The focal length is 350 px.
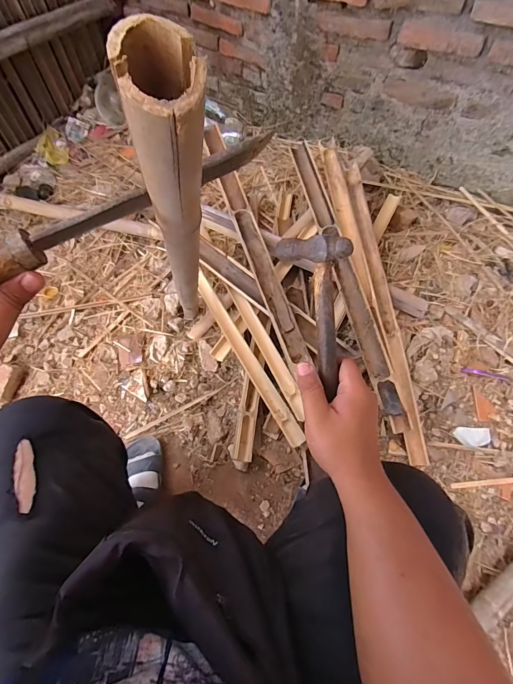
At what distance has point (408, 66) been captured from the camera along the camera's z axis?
1.077 m

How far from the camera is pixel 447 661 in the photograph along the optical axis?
266mm

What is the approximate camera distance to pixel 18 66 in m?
1.262

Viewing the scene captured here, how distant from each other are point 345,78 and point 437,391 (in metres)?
1.037

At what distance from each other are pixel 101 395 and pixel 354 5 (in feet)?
4.304

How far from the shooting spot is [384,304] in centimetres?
89.0

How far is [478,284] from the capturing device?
998 mm

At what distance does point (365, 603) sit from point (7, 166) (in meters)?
1.683

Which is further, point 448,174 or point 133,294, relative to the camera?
point 448,174

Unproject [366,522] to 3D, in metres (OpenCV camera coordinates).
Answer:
(0.099, 0.162, 0.318)

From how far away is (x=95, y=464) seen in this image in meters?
0.461

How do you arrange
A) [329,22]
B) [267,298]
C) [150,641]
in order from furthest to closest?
1. [329,22]
2. [267,298]
3. [150,641]

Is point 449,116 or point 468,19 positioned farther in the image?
point 449,116

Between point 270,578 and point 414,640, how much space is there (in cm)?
14.9

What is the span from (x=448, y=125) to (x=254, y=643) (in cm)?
139.4

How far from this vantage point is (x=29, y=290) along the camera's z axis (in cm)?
26.9

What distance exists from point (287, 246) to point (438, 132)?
3.709ft

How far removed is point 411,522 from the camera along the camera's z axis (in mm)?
319

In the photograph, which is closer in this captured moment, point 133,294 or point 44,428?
point 44,428

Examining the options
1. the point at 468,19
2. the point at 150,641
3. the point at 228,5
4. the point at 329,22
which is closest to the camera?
the point at 150,641

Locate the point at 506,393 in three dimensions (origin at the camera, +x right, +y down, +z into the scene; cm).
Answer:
(61.8, 12.8, 87.9)

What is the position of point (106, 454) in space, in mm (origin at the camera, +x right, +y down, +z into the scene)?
(-207, 155, 482)

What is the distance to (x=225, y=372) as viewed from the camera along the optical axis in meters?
0.916
